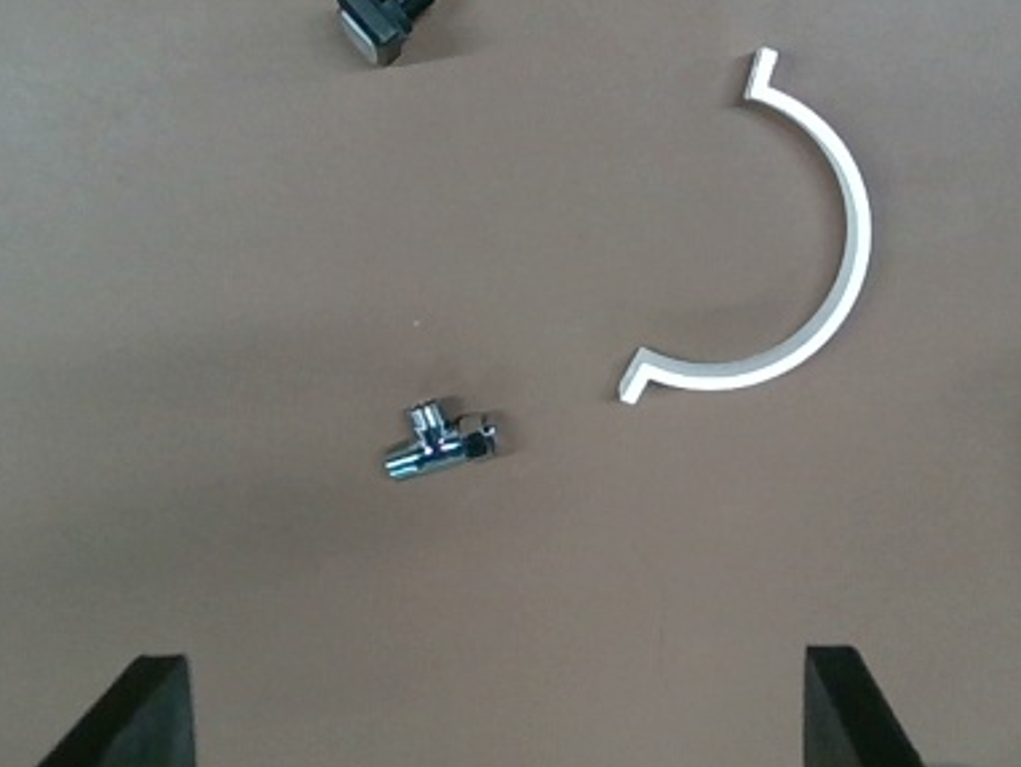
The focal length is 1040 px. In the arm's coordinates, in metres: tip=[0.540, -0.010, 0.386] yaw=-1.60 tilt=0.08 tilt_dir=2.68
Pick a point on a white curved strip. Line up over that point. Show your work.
White curved strip: pixel (653, 364)
Spot straight below the gripper: (577, 278)
Error right in the picture ≈ 0.039 m
Error up in the picture ≈ -0.044 m
Picture right, in the arm's axes = (cos(yaw), sin(yaw)) = (cos(-1.60), sin(-1.60)) = (-0.029, -1.000)
Picture up, in the arm's axes = (-sin(yaw), cos(yaw)) = (1.000, -0.029)
Move = error right * picture right + error up * picture up = 0.039 * (-0.029, -1.000) + (-0.044) * (1.000, -0.029) = (-0.045, -0.038) m
Target = tip + move = (0.540, -0.010) + (-0.045, -0.038) = (0.495, -0.048) m
Distance to move = sqrt((-0.045)^2 + (-0.038)^2) = 0.059 m
Lined up before moving (within 0.02 m)? 0.059 >= 0.02, so no
